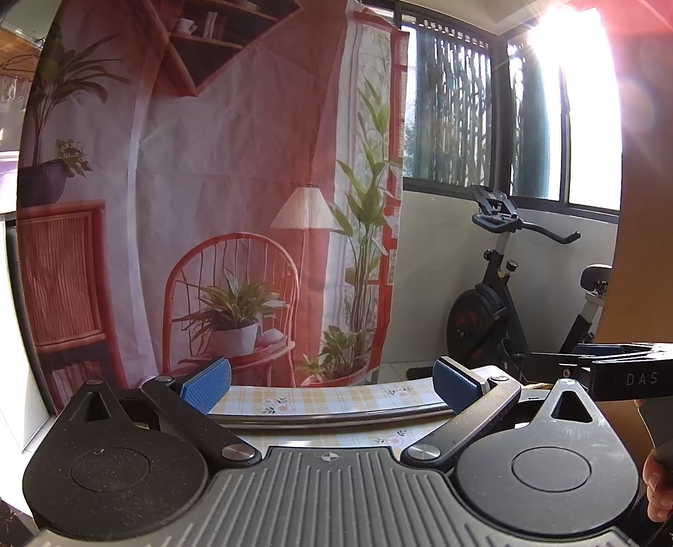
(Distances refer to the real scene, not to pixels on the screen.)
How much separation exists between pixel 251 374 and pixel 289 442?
404 mm

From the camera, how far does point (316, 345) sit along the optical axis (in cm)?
105.3

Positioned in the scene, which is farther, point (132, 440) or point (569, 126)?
point (569, 126)

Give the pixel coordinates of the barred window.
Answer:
(455, 105)

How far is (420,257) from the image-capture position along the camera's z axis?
165.6cm

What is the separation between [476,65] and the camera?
5.276 ft

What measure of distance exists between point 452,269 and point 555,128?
3.465ft

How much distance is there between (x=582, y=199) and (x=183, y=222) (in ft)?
5.544

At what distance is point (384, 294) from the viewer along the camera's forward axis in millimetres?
1246

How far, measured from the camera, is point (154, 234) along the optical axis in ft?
1.969

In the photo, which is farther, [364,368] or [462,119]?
[462,119]

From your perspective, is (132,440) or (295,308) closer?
(132,440)

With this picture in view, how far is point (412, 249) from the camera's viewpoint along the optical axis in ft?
5.367

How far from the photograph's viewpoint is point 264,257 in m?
0.825

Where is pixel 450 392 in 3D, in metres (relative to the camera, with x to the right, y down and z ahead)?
(0.045, 0.047, 0.113)

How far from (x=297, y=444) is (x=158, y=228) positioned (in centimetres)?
52.2

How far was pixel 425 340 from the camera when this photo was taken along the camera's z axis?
174.1 centimetres

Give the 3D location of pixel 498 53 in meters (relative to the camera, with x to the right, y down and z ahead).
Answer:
(1.112, -1.511, 1.548)
